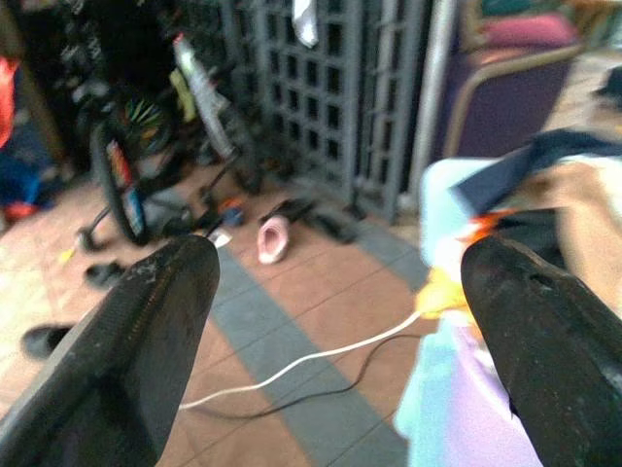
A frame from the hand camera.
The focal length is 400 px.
Q1. I need the depth offset of the surface at (x=257, y=353) relative to the surface at (x=425, y=297), please.
1) 60.3cm
2) 101.2cm
A1. 1

Q2. How far are the surface at (x=412, y=141) and the surface at (x=257, y=353) from each other?
1) 134.6cm
2) 84.9cm
A2. 2

Q3. Please report the distance between the lens and the surface at (x=613, y=158).
1) 60.0cm
2) 19.1cm
3) 28.0cm
4) 41.0cm
A3. 4

Q4. Tell me which of the surface at (x=374, y=17) and the surface at (x=412, y=141) is more distant from the lens.
1) the surface at (x=374, y=17)
2) the surface at (x=412, y=141)
A4. 2

